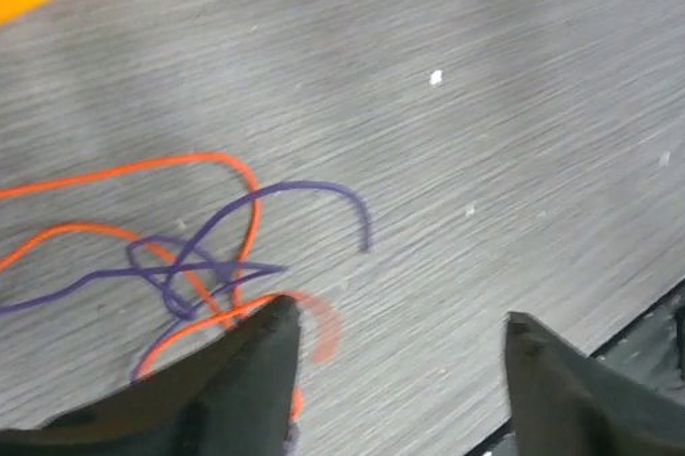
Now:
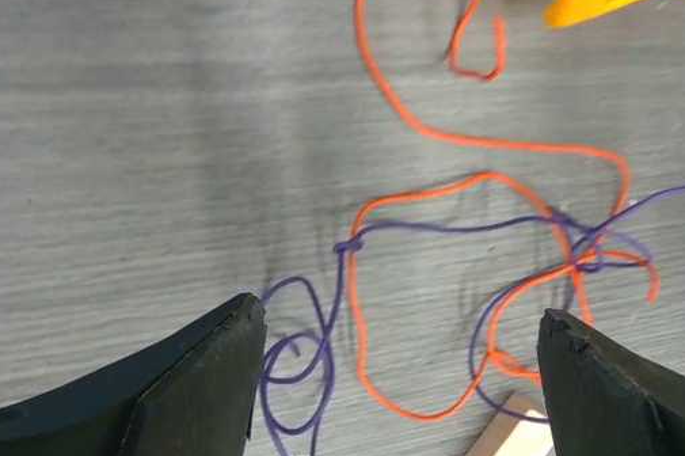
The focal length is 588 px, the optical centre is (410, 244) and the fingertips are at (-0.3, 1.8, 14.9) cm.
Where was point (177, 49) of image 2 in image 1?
out of view
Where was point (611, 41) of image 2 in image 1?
[157, 9]
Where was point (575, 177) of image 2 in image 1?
[182, 186]
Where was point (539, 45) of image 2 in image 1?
[43, 41]
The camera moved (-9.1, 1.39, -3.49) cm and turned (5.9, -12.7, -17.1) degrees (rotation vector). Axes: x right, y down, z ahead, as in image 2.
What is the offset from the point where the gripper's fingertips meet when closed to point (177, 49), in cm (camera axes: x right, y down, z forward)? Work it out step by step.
In image 1: out of view, so can't triangulate
Estimated depth ≈ 17.4 cm
Right of the camera = (x − centre x) × depth / focal length = (177 − 410) × 17.4 / 588 = -6.9 cm
Down from the camera = (y − centre y) × depth / focal length = (49 − 244) × 17.4 / 588 = -5.8 cm
Offset = (right, down, depth) − fingertips = (-6.9, -5.8, 17.4) − (-0.3, 1.8, 14.9) = (-6.6, -7.6, 2.5) cm
Between the fingers? no
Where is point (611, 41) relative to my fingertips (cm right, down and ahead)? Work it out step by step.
In image 1: (157, 9)
Lens distortion: small
With the camera's turn undone = (157, 9) rotated by (-5.9, 12.7, 17.1) degrees = (368, 47)
Shift in x = 368 − 611 = -243 px
Pixels from centre = 368 − 410 = -42 px
Depth = (focal length × move right − pixels from centre × move ahead) / shift = (588 × (-9.1) − (-42) × (-3.49)) / (-243) = (-5350.8 − 146.58) / (-243) = -5497.38 / (-243) = 22.6 cm
Right of the camera = (x − centre x) × depth / focal length = (611 − 410) × 22.6 / 588 = 7.7 cm
Down from the camera = (y − centre y) × depth / focal length = (41 − 244) × 22.6 / 588 = -7.8 cm
Offset = (right, down, depth) − fingertips = (7.7, -7.8, 22.6) − (-0.3, 1.8, 14.9) = (8.0, -9.6, 7.7) cm
Between the fingers? no
